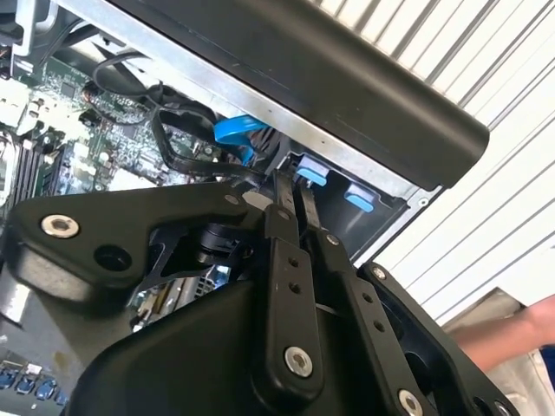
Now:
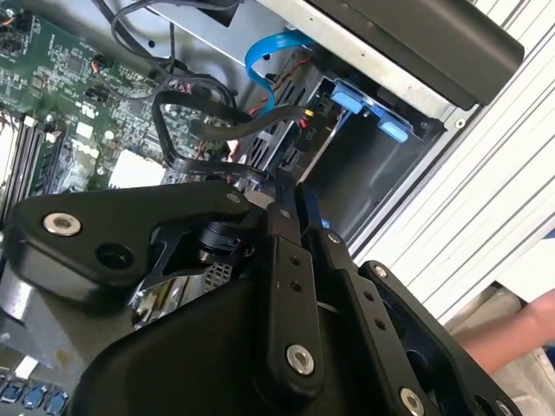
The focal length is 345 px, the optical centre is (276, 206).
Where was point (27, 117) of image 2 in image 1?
[25, 140]
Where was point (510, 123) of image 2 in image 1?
[508, 149]
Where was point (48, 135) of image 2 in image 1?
[46, 157]
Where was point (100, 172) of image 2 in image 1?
[98, 187]
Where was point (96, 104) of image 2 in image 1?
[90, 127]
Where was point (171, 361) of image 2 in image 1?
on the gripper
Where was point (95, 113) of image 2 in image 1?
[90, 135]
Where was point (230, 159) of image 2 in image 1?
hidden
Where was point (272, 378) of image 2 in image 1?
on the gripper
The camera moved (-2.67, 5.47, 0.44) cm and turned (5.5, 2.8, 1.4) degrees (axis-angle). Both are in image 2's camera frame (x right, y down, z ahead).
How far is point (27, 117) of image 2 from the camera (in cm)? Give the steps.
Same point in image 1: (25, 140)
Lens distortion: small
Corrected for the turn = (25, 140) rotated by (-5.5, -2.8, -1.4) degrees = (1, 178)
Shift in y = 178 - 117 = 61 px
Pixels from centre = 178 - 206 = -28 px
Depth = (focal length × move down - pixels from centre × move ahead) / shift = (345 × 5.47 - (-28) × 0.44) / 61 = (1887.15 - (-12.32)) / 61 = 1899.47 / 61 = 31.1 cm
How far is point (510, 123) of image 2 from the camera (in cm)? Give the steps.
Same point in image 1: (508, 149)
Lens distortion: small
Corrected for the turn = (508, 149) rotated by (-5.5, -2.8, -1.4) degrees = (481, 179)
Shift in y = 179 - 123 = 56 px
Pixels from centre = 179 - 206 = -27 px
Depth = (focal length × move down - pixels from centre × move ahead) / shift = (345 × 5.47 - (-27) × 0.44) / 56 = (1887.15 - (-11.88)) / 56 = 1899.03 / 56 = 33.9 cm
